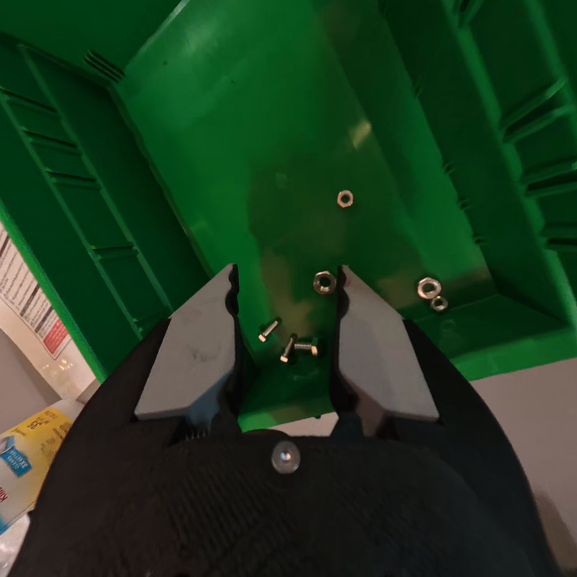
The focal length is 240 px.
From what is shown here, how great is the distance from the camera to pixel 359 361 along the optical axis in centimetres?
7.5

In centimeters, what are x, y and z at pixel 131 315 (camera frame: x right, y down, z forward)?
(-9.1, 1.6, 14.0)

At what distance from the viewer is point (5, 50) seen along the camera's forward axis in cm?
13.7

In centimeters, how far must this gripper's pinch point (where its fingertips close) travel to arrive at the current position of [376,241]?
6.3

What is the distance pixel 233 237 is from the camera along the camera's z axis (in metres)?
0.19

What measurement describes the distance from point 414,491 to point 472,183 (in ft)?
0.47

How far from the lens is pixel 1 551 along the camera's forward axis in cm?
52.8

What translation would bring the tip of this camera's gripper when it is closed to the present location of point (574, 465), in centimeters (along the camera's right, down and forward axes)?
(19.7, 13.7, 1.4)

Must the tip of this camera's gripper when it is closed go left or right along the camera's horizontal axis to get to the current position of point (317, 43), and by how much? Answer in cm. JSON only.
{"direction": "right", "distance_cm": 1.8}

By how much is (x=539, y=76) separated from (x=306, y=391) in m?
0.17

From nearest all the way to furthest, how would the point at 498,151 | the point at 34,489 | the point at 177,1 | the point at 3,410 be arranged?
the point at 498,151
the point at 177,1
the point at 34,489
the point at 3,410

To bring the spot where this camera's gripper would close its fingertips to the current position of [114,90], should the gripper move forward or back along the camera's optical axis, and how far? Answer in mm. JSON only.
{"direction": "forward", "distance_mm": 36}

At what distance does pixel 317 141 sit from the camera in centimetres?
15.9

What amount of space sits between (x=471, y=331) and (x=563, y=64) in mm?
111

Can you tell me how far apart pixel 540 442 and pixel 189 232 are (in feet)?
0.99

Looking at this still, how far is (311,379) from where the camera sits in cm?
17.0

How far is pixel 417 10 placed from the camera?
0.11 meters

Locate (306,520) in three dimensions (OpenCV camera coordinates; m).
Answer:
(0.003, 0.040, 0.042)

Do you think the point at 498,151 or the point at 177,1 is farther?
the point at 177,1

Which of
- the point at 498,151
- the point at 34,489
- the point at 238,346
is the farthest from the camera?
the point at 34,489

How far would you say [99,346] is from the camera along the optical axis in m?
0.12

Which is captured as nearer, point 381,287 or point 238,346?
point 238,346

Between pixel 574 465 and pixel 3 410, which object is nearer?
pixel 574 465

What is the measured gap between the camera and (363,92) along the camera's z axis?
14.6 cm

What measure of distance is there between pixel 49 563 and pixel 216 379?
0.04 meters

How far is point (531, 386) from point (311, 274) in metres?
0.17

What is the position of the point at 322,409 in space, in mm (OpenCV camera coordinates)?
(21, 75, 150)
